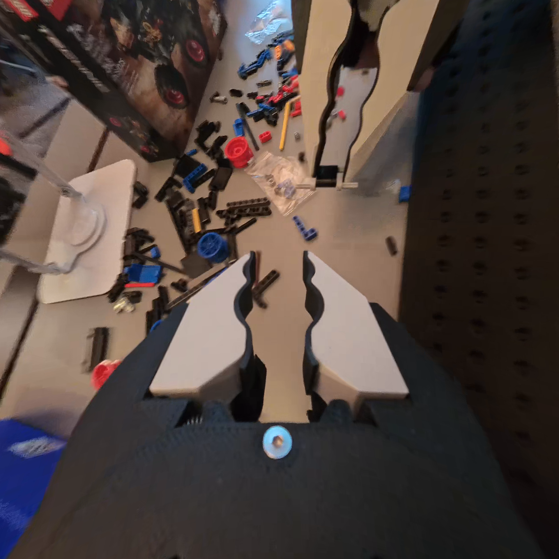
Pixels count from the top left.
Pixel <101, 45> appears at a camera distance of 23.4 cm.
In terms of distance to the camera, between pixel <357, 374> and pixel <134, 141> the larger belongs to pixel <134, 141>.
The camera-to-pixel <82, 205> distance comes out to 38.1 cm.
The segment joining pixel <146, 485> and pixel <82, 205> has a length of 47.6 cm.
